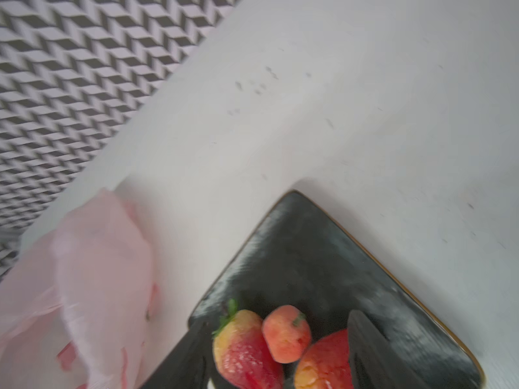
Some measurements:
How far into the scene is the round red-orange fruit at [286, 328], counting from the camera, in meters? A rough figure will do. 0.18 meters
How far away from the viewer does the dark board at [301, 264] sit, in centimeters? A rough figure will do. 21 centimeters
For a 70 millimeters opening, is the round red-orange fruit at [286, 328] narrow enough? yes
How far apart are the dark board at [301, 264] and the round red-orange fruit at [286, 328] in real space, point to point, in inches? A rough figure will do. 2 inches
